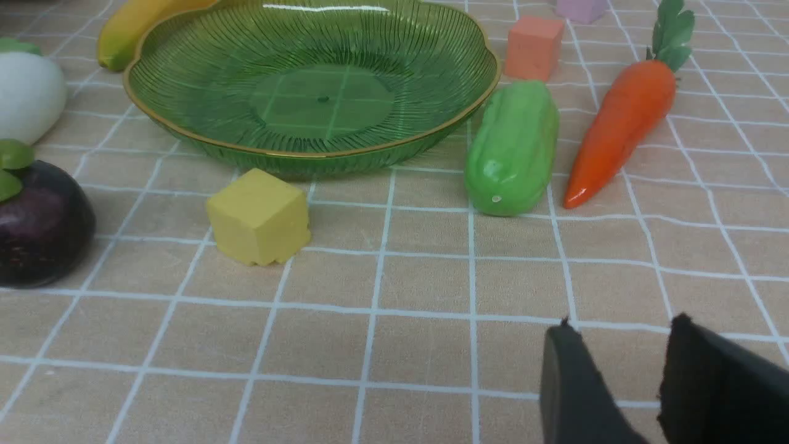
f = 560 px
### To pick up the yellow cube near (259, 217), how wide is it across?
Just about 0.048 meters.

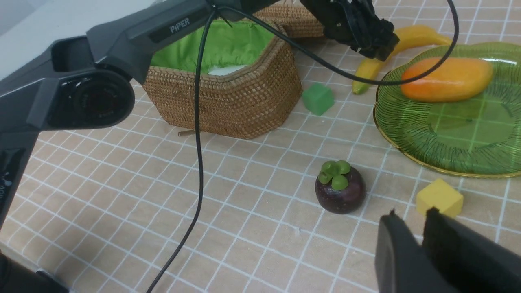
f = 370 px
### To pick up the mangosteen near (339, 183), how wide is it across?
Just about 0.061 meters.

